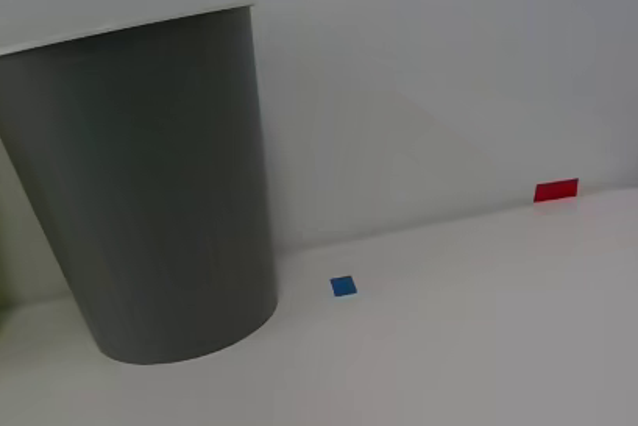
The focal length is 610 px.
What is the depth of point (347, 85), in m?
0.557
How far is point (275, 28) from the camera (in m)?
0.530
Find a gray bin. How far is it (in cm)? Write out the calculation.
Pixel: (150, 181)
Edges: (107, 33), (170, 361)
Size in pixels = sqrt((170 - 107)**2 + (361 - 33)**2) = 334 px
True size ~ 22.6 cm
Depth = focal length * true size / size in pixels = 610 * 22.6 / 334 = 41.3 cm
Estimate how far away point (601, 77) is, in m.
0.572
